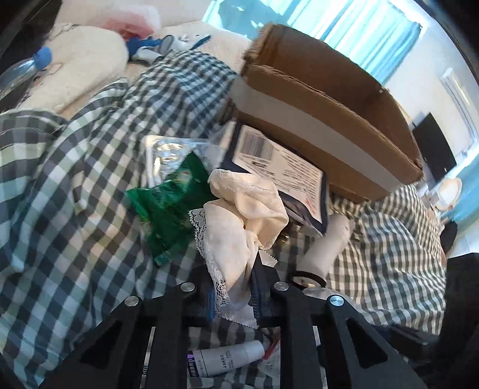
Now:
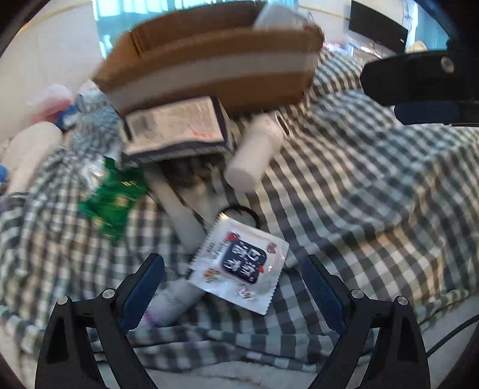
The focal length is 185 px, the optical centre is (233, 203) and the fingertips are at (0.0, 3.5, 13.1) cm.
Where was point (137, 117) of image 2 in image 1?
[256, 135]
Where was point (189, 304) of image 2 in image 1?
[238, 364]
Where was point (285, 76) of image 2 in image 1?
[372, 188]
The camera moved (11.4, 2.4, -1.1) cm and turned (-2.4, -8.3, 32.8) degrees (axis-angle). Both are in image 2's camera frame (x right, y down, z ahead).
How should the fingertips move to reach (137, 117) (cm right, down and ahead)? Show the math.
In image 1: (256, 135)
Lens distortion: too large to triangulate
Depth ≈ 17.0 cm
Right of the camera ≈ -10.7 cm
Down from the camera ≈ -9.7 cm
Offset = (right, down, depth) - fingertips = (-10.7, -9.7, 17.0) - (0.0, 3.5, 13.1) = (-10.7, -13.2, 3.9) cm
Between the fingers? no
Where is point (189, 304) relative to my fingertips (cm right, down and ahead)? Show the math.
In image 1: (238, 364)
Lens distortion: too large to triangulate
Depth ≈ 12.1 cm
Right of the camera ≈ -3.3 cm
Down from the camera ≈ 7.5 cm
Offset = (right, down, depth) - fingertips = (-3.3, 7.5, 12.1) - (0.0, 3.5, 13.1) = (-3.3, 4.0, -1.0) cm
Between the fingers? no
